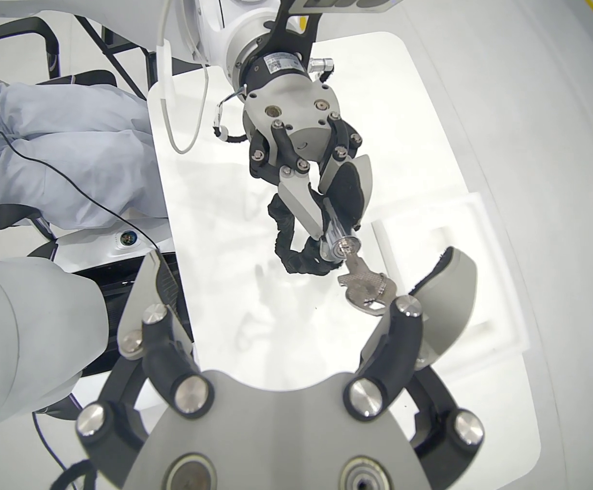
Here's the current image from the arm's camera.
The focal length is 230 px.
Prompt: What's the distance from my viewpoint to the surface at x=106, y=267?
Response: About 65.4 centimeters.

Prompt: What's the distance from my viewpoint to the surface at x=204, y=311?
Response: About 42.3 centimeters.

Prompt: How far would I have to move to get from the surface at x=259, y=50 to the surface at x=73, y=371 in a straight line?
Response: About 48.8 centimeters.

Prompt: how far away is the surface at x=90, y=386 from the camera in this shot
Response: About 60.8 centimeters.

